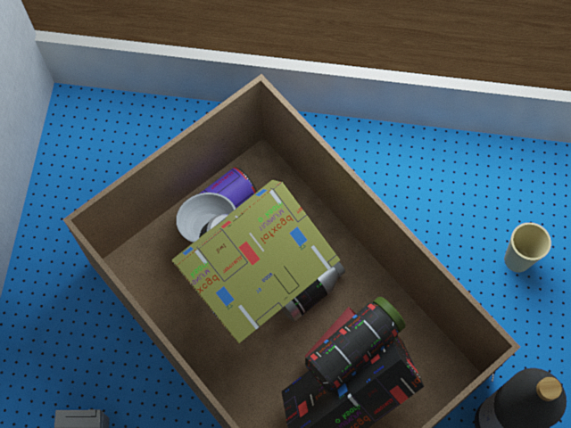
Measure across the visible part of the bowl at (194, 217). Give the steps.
Physical span ≈ 9.5 cm
Opposite edges: (179, 230), (222, 195)
Span in the image = sqrt((222 - 179)^2 + (230 - 195)^2) = 55 px
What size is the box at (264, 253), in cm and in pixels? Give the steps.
Physical span ≈ 20.6 cm
Opposite edges: (204, 302), (309, 218)
Span in the image = sqrt((309 - 204)^2 + (302 - 218)^2) = 134 px
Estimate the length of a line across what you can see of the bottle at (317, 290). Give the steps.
Physical span ≈ 12.8 cm
Opposite edges: (286, 316), (344, 269)
Span in the image = sqrt((344 - 286)^2 + (316 - 269)^2) = 75 px
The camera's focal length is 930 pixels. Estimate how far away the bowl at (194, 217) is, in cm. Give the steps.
Depth = focal length * physical span / span in the image = 930 * 9.5 / 55 = 160.6 cm
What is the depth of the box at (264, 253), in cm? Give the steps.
Depth = focal length * physical span / span in the image = 930 * 20.6 / 134 = 143.0 cm
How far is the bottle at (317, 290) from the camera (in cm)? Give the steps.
Depth = focal length * physical span / span in the image = 930 * 12.8 / 75 = 158.7 cm
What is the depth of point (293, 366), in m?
1.59
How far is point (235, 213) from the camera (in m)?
1.46
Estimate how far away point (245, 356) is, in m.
1.59
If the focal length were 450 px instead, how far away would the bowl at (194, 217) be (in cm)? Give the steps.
Depth = focal length * physical span / span in the image = 450 * 9.5 / 55 = 77.7 cm
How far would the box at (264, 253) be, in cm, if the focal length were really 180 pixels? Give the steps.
Depth = focal length * physical span / span in the image = 180 * 20.6 / 134 = 27.7 cm
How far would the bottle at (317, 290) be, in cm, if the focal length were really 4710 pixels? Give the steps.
Depth = focal length * physical span / span in the image = 4710 * 12.8 / 75 = 803.8 cm
